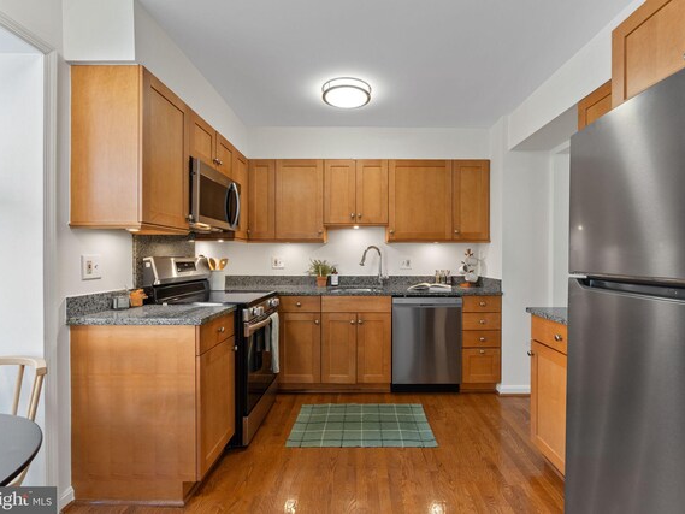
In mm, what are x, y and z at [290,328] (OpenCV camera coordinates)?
(-451, 626, 3309)

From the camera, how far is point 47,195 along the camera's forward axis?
67.7 inches

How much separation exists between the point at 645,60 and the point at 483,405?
8.44 ft

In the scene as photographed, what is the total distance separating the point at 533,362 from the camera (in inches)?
83.0

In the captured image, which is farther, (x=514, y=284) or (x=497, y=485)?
(x=514, y=284)

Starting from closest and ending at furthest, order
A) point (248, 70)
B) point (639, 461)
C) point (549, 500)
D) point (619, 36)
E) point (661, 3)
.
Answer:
point (639, 461) → point (661, 3) → point (619, 36) → point (549, 500) → point (248, 70)

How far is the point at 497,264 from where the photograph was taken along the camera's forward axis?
3.34 m

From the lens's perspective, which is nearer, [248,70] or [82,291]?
[82,291]

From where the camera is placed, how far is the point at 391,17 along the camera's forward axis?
1911mm

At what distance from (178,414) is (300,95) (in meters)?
2.32

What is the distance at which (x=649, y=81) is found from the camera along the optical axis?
1293 millimetres

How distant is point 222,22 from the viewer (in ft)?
6.52

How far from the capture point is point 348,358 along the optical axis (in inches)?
130

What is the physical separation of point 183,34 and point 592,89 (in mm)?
2293

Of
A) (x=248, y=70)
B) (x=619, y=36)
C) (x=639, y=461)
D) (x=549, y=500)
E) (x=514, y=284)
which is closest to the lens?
(x=639, y=461)

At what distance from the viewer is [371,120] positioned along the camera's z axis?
3.41 metres

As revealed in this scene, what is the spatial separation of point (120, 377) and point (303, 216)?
84.4 inches

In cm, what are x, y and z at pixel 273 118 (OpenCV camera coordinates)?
(-62, -126, 342)

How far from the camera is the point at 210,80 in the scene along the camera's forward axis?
267 cm

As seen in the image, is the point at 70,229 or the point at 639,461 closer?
the point at 639,461

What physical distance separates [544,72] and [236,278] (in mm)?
3161

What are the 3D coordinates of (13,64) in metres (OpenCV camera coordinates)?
(-1.44, -0.85, 1.70)

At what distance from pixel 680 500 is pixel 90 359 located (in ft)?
7.16
